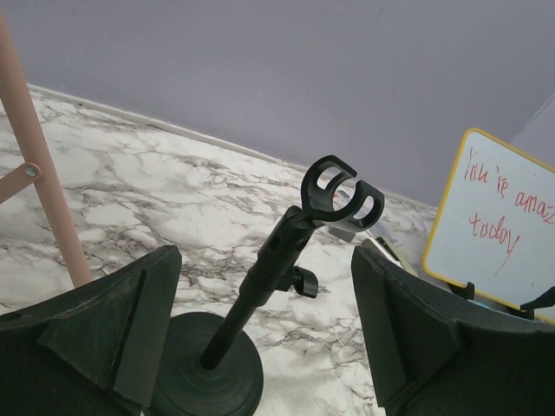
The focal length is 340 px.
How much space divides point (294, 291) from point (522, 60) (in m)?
0.733

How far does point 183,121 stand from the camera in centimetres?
64.9

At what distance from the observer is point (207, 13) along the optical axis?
0.544 m

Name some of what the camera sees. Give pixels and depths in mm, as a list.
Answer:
- pole [286,235]: 201 mm

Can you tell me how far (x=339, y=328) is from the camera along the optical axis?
42.2 cm

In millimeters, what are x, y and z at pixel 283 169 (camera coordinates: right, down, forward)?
(6, -88, 702)

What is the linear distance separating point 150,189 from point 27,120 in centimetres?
28.4

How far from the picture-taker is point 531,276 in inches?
25.30

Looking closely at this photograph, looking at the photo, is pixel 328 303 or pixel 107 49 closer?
pixel 328 303

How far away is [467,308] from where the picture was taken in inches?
3.13

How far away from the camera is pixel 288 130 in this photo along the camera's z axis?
714 millimetres

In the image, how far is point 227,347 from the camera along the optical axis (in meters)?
0.271

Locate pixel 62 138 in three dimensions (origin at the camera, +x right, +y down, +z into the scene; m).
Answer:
(-0.298, -0.102, 0.461)

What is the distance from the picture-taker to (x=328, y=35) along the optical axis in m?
0.609

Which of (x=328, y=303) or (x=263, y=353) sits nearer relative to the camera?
(x=263, y=353)

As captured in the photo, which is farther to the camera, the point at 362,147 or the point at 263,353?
the point at 362,147

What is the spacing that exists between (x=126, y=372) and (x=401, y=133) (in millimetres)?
796

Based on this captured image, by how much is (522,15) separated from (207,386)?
2.809 feet
